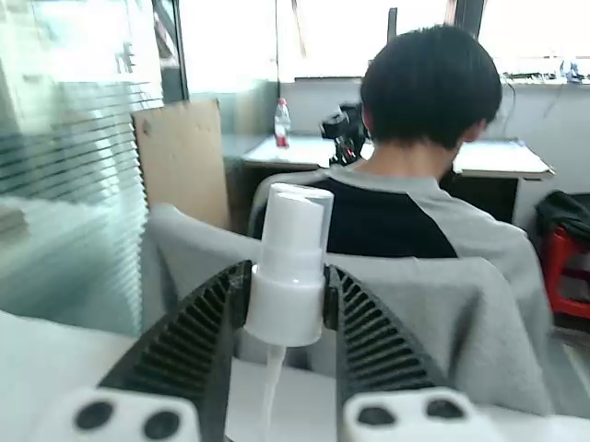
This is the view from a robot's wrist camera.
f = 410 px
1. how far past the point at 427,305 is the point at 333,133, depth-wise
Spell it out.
thirty-one inches
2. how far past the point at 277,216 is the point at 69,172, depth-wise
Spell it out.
thirty-four inches
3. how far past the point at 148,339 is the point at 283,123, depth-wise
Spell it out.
eighty-two inches
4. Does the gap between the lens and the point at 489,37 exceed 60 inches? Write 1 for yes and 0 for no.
1
